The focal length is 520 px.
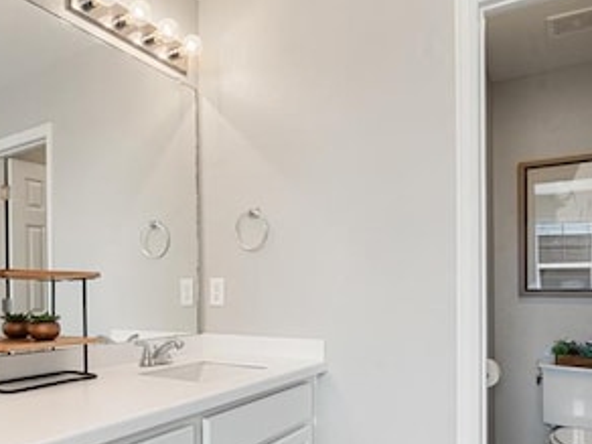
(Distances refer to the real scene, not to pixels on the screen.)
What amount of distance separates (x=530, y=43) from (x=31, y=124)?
8.07 feet

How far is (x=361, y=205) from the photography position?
1.94 m

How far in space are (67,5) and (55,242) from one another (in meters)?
0.79

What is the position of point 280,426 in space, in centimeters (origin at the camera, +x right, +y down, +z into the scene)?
(-5, 67, 163)

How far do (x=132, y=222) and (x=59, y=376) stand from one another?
2.18ft

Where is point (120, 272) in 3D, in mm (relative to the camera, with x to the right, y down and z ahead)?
(-663, 191, 1872)

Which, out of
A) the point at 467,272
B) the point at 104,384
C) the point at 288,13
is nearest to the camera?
the point at 104,384

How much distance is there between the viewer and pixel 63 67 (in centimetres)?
174

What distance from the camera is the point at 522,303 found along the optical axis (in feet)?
10.8

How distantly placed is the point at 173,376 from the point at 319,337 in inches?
22.3

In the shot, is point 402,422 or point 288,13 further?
point 288,13

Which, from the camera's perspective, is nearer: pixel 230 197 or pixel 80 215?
pixel 80 215

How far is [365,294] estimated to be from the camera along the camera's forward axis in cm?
189

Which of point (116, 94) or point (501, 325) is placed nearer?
point (116, 94)

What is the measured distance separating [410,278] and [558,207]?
1.80m

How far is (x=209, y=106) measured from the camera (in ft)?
7.59

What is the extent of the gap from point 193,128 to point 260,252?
0.63 meters

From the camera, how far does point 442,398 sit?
1.72 metres

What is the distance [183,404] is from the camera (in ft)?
3.95

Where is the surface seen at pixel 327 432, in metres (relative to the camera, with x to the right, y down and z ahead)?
(0.11, 0.78, 1.88)

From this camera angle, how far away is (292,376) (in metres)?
1.71

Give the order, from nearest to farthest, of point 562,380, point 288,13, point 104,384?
point 104,384
point 288,13
point 562,380

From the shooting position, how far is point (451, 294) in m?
1.75
